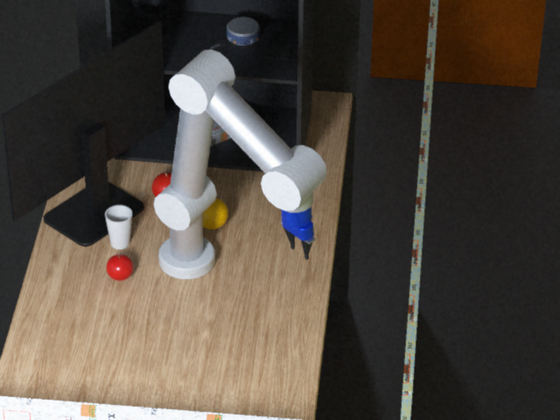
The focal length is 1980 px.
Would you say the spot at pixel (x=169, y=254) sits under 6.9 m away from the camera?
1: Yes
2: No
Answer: 1: Yes
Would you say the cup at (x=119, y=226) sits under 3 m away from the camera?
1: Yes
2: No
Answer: 2: No
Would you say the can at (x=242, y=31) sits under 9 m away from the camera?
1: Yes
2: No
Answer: 1: Yes
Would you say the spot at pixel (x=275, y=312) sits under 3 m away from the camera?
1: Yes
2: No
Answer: 2: No
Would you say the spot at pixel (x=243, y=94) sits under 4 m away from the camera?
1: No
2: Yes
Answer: 1: No
